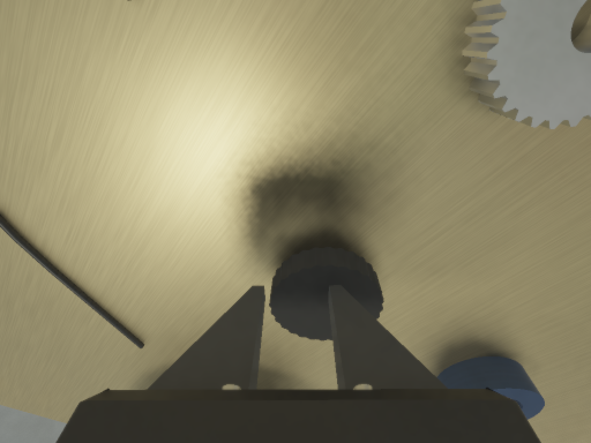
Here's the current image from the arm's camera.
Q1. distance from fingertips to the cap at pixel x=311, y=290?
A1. 0.7 cm

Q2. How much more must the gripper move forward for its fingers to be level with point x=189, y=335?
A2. 1.6 cm

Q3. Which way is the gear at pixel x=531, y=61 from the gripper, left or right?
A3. Right

